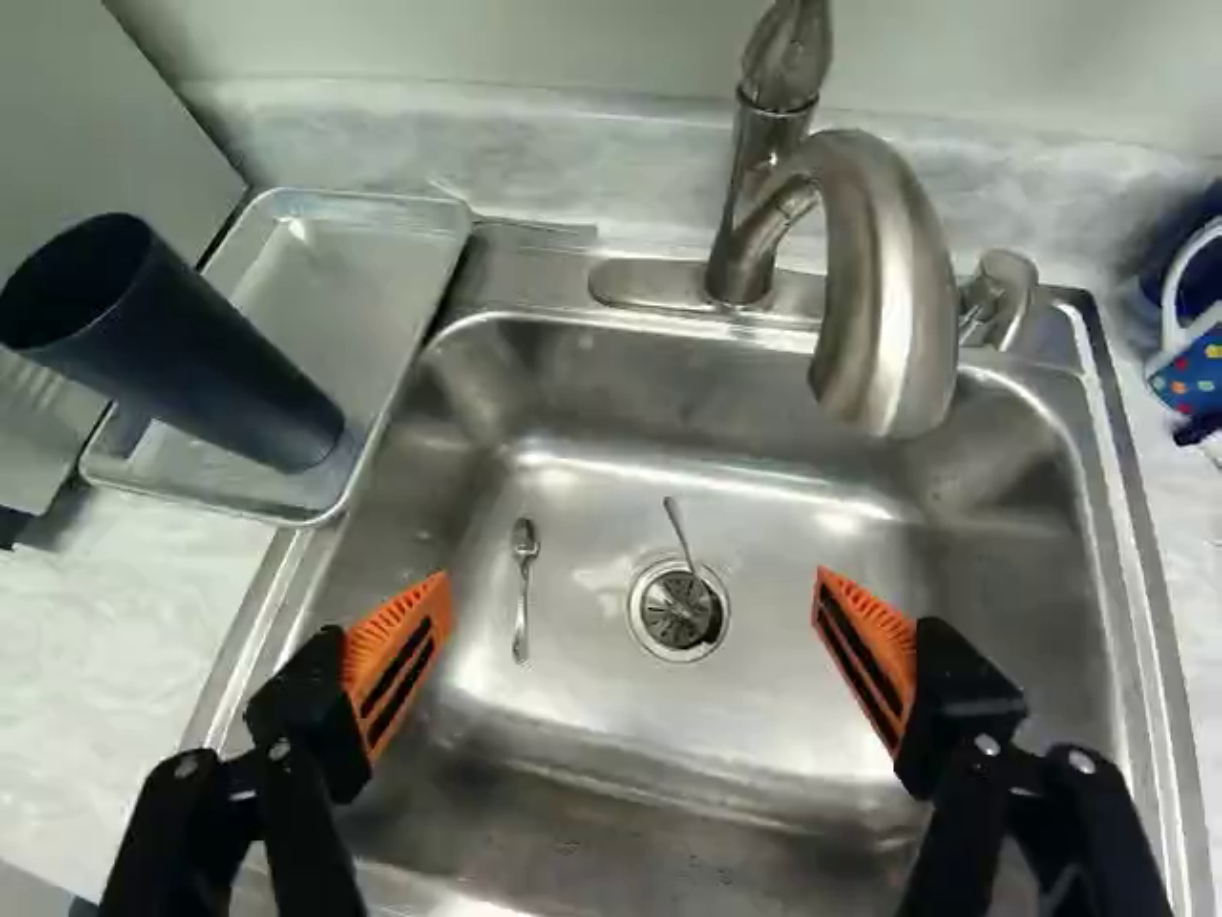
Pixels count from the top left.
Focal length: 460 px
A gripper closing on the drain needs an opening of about 11 cm.
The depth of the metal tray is 44 cm.
